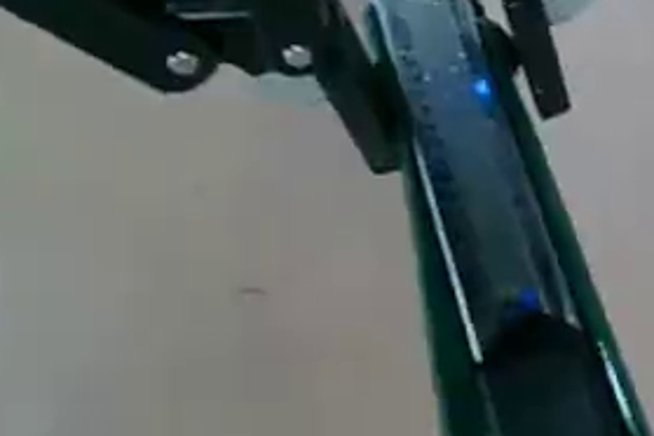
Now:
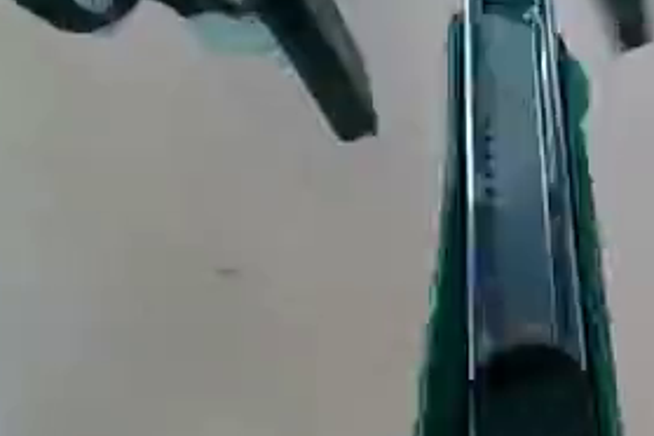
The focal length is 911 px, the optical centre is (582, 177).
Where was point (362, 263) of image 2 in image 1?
[378, 280]
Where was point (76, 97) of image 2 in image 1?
[108, 118]
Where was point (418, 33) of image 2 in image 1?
hidden
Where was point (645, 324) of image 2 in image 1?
out of view
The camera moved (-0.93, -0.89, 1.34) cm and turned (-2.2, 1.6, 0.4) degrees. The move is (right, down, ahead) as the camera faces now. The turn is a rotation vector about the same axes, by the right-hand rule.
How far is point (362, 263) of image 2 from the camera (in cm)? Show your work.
Match in image 1: (378, 280)
Lens distortion: small
Without the rotation = (378, 280) rotated by (2.2, -1.6, -0.4) degrees = (353, 247)
Disparity in y = 247 - 263 = -16 px
Pixels from centre = 247 - 177 = 70 px
Depth = (focal length * move down - pixels from centre * move ahead) / disparity = (911 * (-0.89) - 70 * 1.34) / (-16) = (-810.79 - 93.8) / (-16) = -904.59 / (-16) = 56.5 cm
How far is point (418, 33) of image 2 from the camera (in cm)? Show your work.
Match in image 1: hidden, so can't triangulate
Depth: about 60.1 cm
